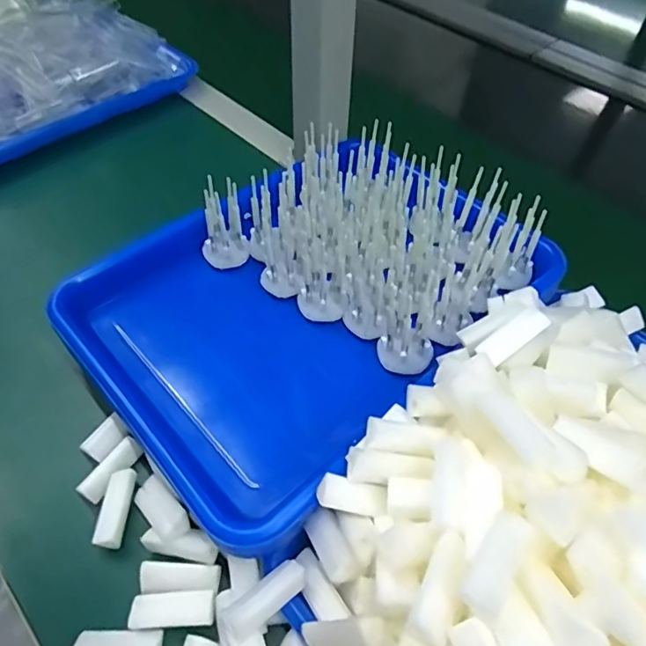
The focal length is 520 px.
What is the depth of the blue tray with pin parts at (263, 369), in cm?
40.1
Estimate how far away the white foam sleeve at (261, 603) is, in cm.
27.8
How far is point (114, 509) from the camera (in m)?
0.329
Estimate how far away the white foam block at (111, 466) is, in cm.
35.4
